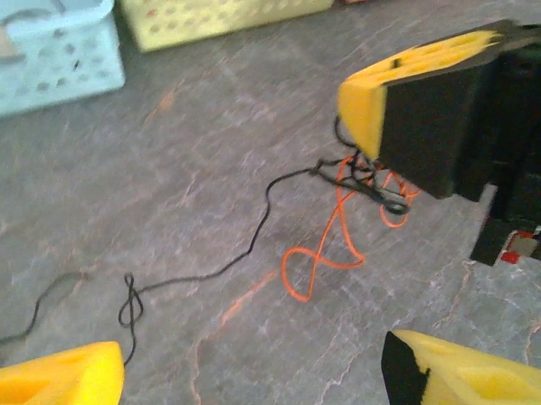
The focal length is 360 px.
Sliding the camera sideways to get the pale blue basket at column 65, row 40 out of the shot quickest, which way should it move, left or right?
right
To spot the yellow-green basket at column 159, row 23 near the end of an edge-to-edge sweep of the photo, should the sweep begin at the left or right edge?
right
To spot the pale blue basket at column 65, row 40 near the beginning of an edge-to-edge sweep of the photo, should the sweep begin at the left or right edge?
left
